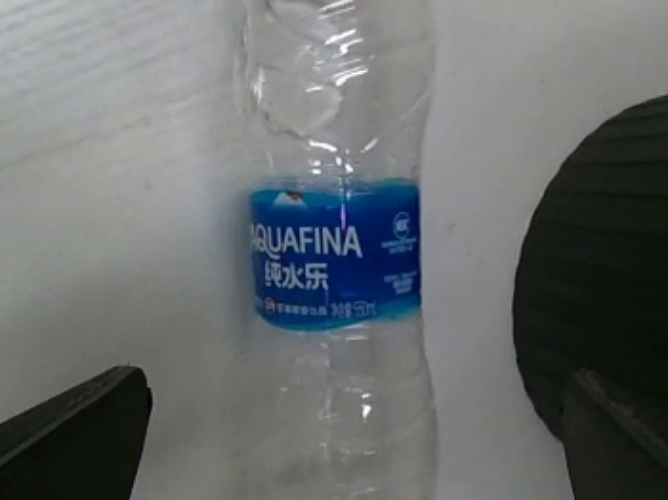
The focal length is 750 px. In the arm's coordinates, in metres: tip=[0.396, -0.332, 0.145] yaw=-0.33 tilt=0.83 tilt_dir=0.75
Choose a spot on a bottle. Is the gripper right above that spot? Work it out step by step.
Bottle: at (334, 220)
Where the gripper would land: (194, 294)
Error right in the image ≈ 0.031 m
Error up in the image ≈ 0.027 m
Image right, in the arm's axes = (cos(yaw), sin(yaw)) = (cos(-0.33), sin(-0.33)) = (0.946, -0.324)
Image up, in the arm's axes = (-sin(yaw), cos(yaw)) = (0.324, 0.946)
Move = error right × image right + error up × image up = 0.031 × (0.946, -0.324) + 0.027 × (0.324, 0.946) = (0.038, 0.015) m
New position = tip + move = (0.396, -0.332) + (0.038, 0.015) = (0.434, -0.317) m
Length of the move = √(0.038² + 0.015²) = 0.041 m
Lined up (within 0.02 m)? 0.041 ≥ 0.02, so no
